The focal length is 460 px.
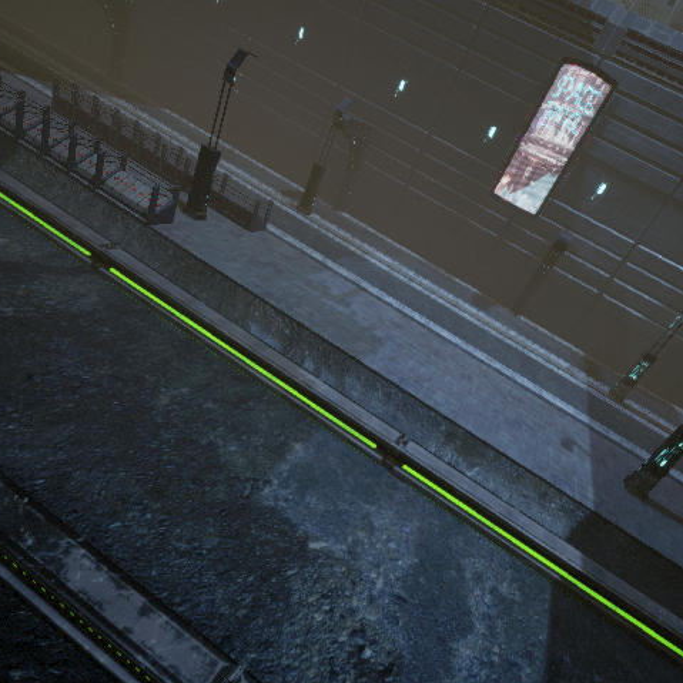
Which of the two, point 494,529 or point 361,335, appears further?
point 361,335

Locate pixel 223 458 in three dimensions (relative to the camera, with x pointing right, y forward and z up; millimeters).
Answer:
(-2427, 9713, -2467)

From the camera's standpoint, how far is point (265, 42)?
27.6 meters

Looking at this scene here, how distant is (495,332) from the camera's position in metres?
20.3

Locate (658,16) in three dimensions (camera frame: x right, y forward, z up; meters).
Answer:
(21.05, 29.40, 21.51)

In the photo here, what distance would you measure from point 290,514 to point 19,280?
29.8 ft

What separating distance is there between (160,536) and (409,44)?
25.3m

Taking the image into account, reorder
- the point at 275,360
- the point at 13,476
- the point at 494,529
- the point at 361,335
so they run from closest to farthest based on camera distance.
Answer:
the point at 13,476, the point at 494,529, the point at 275,360, the point at 361,335

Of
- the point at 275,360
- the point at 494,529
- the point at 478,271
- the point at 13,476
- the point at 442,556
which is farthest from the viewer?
the point at 478,271

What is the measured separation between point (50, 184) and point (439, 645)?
17.7m

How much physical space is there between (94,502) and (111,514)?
354 millimetres

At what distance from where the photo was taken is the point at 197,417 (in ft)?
34.4

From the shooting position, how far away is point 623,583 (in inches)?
383

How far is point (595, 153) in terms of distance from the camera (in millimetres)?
21196

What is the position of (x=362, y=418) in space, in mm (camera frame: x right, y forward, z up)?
(577, 11460, -1972)

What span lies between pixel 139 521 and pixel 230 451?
239 cm

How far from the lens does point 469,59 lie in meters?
22.7

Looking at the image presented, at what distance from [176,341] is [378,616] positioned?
841cm

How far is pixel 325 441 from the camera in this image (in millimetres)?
11348

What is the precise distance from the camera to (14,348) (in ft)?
33.7

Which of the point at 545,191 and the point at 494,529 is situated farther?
the point at 545,191

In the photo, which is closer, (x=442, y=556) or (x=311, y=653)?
(x=311, y=653)

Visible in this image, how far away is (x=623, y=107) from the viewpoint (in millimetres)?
20262
